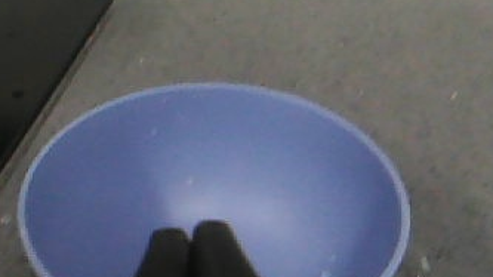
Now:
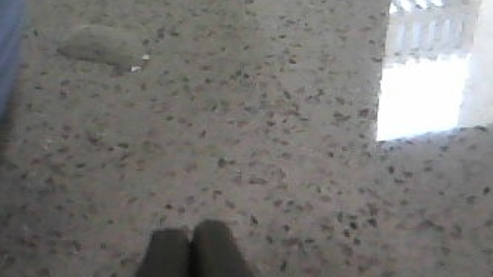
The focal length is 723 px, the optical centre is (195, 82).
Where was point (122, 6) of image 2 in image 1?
[413, 221]
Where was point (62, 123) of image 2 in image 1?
out of view
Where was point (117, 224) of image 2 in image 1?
out of view
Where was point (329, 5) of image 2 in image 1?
out of view
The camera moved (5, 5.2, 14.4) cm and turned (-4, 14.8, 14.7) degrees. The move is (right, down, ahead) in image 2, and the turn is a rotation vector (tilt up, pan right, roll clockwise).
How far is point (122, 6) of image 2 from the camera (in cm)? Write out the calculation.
Same point in image 1: (413, 221)
Lens distortion: small
Without the rotation = (413, 221) rotated by (4, -14.8, -14.7) degrees = (241, 131)
Disparity in y = 131 − 6 = 125 px
Pixels from centre = 131 − 82 = 49 px
Depth = (focal length × move down − pixels from centre × move ahead) / disparity = (723 × 5.2 − 49 × 14.4) / 125 = (3759.6 − 705.6) / 125 = 3054 / 125 = 24.4 cm
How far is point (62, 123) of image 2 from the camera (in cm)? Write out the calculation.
Same point in image 1: out of view, so can't triangulate
Depth ≈ 19.9 cm
